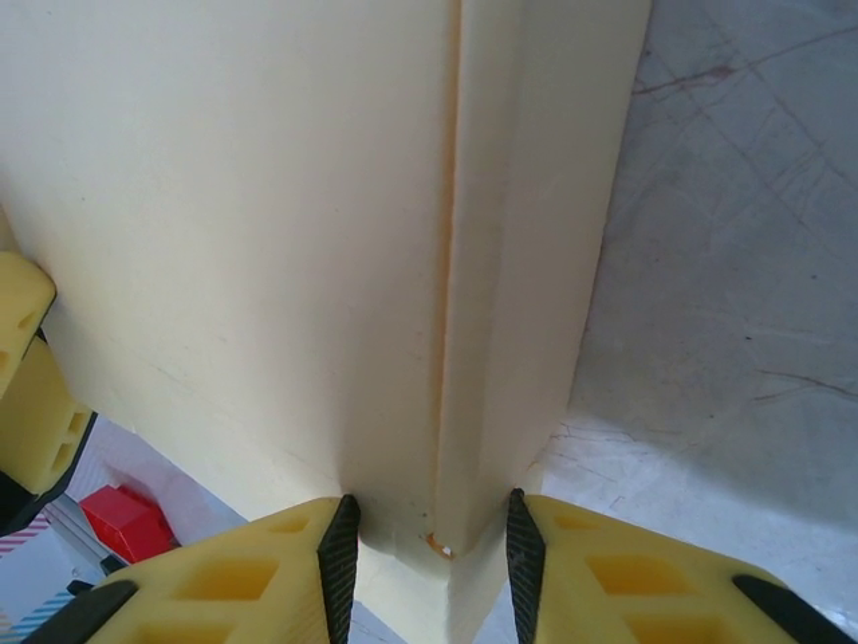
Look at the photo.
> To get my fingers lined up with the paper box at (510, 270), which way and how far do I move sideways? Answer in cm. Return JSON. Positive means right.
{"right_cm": 0.9}
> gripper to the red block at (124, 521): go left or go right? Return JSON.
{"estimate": "left"}
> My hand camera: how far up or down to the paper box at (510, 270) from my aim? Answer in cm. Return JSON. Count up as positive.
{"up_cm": 5.0}
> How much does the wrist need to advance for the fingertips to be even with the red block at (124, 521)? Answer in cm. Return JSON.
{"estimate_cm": 15.1}
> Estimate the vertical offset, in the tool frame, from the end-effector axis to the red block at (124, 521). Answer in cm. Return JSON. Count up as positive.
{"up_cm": -16.2}
